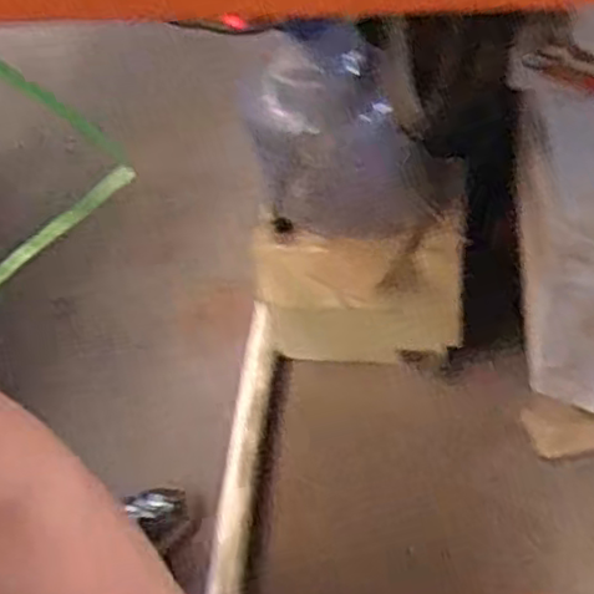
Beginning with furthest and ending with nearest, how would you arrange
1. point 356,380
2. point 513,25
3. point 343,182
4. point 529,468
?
1. point 356,380
2. point 529,468
3. point 343,182
4. point 513,25

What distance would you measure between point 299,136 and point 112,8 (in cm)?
53.3

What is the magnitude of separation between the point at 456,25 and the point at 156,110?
68.2 cm

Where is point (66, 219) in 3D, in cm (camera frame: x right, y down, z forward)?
(-16.5, -5.7, 59.4)

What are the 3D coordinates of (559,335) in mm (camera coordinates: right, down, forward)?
(343, 51, 1013)

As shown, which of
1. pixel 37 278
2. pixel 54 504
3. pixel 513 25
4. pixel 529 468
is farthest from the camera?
pixel 37 278

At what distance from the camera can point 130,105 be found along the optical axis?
138.9 cm

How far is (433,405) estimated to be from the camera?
1.237m

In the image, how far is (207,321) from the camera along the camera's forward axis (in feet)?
4.631

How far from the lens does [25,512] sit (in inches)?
15.56

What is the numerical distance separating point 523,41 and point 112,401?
34.86 inches

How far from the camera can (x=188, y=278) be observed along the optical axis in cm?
142.9

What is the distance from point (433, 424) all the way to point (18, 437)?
91.8 centimetres

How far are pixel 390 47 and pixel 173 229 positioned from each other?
0.676 m

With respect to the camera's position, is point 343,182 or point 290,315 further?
point 290,315

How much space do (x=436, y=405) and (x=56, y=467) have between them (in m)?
0.896

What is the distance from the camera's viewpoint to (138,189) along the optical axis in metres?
1.472

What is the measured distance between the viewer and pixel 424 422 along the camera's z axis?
1.236m

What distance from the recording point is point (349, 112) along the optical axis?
936 mm

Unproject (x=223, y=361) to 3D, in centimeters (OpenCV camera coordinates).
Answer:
(-12.2, 10.8, 139.7)

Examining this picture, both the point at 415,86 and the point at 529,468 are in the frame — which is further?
the point at 529,468

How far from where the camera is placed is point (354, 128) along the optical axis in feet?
3.101

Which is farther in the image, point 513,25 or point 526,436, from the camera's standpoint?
point 526,436
